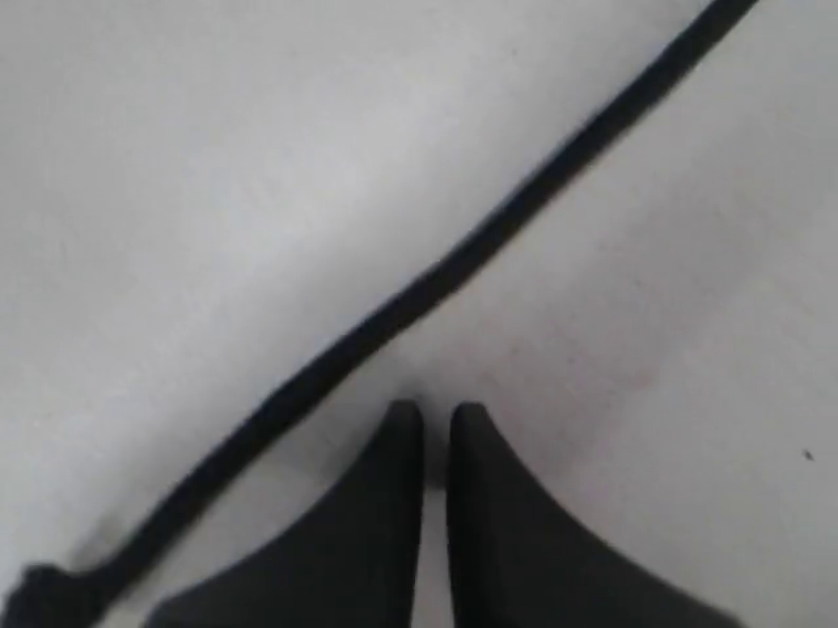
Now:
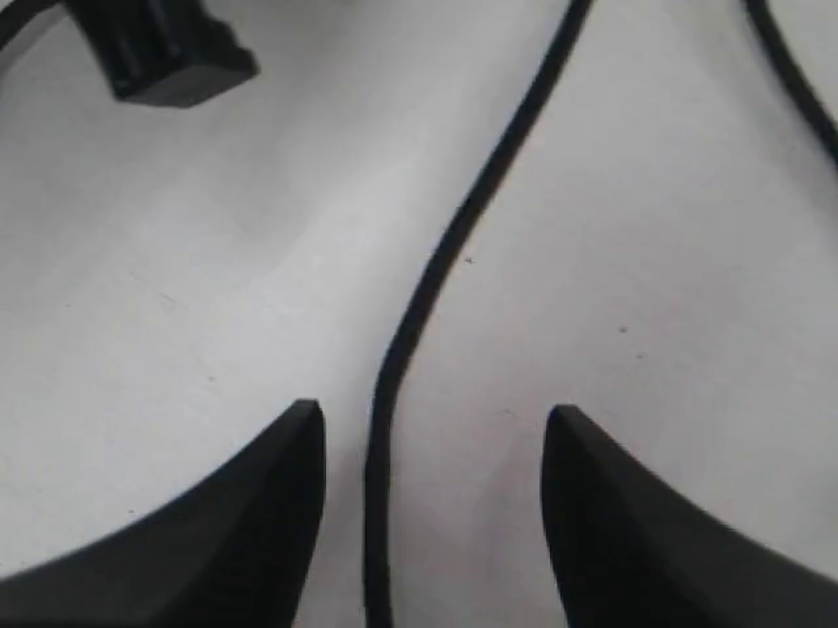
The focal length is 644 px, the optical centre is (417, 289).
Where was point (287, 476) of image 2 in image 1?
on the gripper
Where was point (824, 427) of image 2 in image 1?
out of view
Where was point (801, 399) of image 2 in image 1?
out of view
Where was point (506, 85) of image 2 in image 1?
out of view
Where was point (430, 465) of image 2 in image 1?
out of view
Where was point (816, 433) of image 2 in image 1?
out of view
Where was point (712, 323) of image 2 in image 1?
out of view
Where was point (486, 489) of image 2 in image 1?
out of view
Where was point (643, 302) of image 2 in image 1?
out of view
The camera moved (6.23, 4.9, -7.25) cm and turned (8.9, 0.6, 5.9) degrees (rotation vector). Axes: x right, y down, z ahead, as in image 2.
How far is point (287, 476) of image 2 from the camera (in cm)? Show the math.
Same point in image 1: it moves with the camera, so can't triangulate
Depth by eye ≈ 9.1 cm
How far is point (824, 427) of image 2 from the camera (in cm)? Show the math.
Same point in image 1: out of view, so can't triangulate
Depth by eye ≈ 19.5 cm
